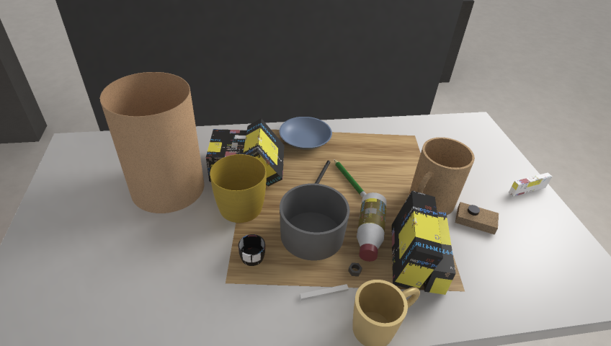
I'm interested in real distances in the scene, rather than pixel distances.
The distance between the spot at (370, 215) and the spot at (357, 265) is 3.5 inches.
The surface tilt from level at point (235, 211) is 83 deg.
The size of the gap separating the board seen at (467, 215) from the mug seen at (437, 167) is 0.2 inches.
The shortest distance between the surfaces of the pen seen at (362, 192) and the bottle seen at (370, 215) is 0.9 inches.
